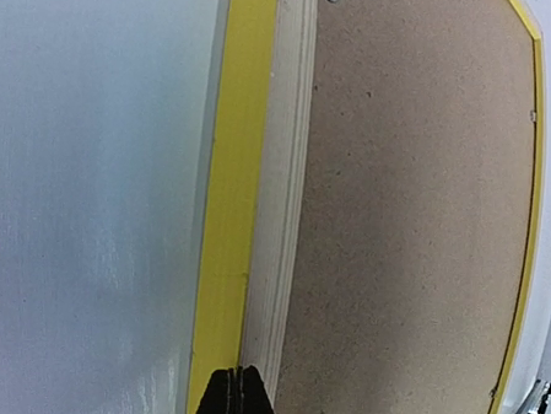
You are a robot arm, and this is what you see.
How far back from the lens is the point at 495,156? 24 centimetres, roughly.
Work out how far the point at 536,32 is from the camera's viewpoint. Its depth is about 32 centimetres.
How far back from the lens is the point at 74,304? Roughly 9 centimetres from the viewpoint.
